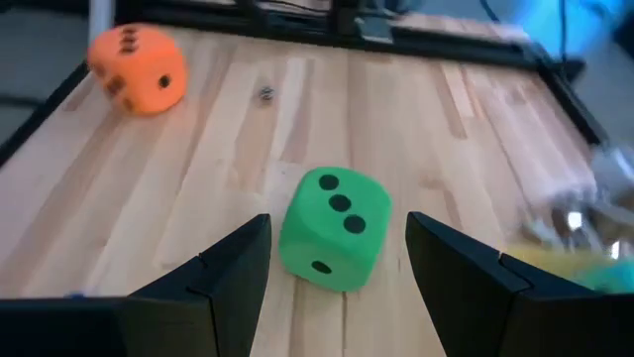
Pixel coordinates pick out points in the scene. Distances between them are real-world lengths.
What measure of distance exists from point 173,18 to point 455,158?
50.4 centimetres

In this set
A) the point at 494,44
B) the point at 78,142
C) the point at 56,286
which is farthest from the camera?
the point at 494,44

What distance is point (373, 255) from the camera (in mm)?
241

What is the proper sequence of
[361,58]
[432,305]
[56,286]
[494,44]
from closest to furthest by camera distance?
[432,305], [56,286], [361,58], [494,44]

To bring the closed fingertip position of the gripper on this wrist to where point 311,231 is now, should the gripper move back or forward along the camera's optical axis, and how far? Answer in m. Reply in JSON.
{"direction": "forward", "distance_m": 0.130}

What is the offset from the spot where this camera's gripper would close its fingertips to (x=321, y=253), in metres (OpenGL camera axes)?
(-0.006, -0.038, -0.136)

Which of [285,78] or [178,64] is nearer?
[178,64]

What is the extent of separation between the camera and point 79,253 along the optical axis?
0.947ft

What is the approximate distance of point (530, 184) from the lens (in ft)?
1.319

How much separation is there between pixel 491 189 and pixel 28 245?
0.485 meters

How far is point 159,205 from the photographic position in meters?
0.328

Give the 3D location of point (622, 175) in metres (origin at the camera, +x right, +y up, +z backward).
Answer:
(0.317, 0.003, -0.330)

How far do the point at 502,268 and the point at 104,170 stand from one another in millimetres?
390

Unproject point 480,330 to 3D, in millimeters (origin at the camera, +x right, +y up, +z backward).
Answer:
(35, -32, -68)

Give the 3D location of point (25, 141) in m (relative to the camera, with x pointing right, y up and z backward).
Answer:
(-0.328, 0.042, -0.361)

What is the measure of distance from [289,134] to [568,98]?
18.19 inches

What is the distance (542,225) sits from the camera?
0.340 meters

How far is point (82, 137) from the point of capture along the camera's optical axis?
1.227ft

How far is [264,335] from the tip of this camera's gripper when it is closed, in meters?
0.196

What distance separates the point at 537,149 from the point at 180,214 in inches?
18.47

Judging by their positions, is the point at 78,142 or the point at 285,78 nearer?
the point at 78,142

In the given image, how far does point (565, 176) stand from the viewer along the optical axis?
41.8 centimetres

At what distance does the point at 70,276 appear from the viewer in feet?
0.902

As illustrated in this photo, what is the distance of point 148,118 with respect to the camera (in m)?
0.406

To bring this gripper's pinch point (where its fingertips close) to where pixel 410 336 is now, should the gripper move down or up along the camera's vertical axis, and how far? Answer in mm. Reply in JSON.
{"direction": "down", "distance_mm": 116}

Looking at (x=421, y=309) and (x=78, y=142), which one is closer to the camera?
(x=421, y=309)

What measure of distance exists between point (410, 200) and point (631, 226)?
0.217 metres
